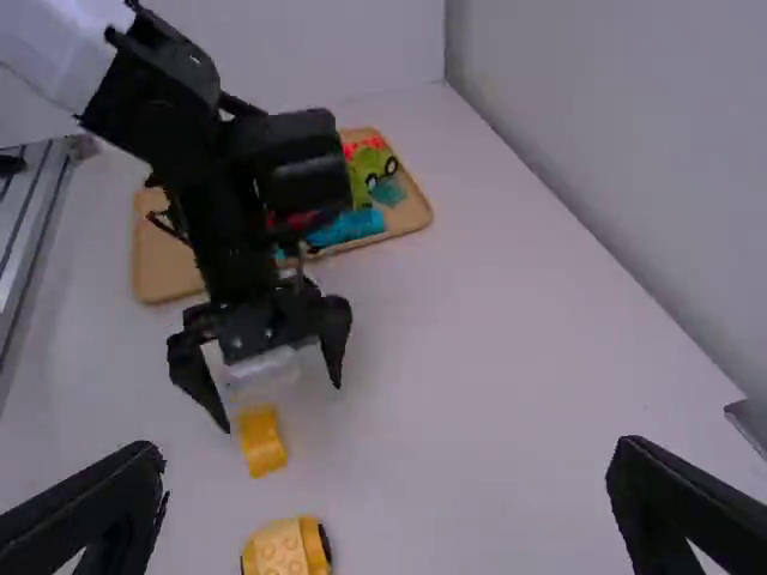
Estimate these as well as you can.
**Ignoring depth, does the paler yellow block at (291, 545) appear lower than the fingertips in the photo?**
Yes.

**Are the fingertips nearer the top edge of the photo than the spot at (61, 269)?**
No.

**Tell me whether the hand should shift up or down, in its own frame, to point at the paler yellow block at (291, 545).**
Down.

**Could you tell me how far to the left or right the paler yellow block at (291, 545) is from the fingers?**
6.6 centimetres left.

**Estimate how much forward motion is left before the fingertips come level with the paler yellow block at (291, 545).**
~14.4 centimetres.

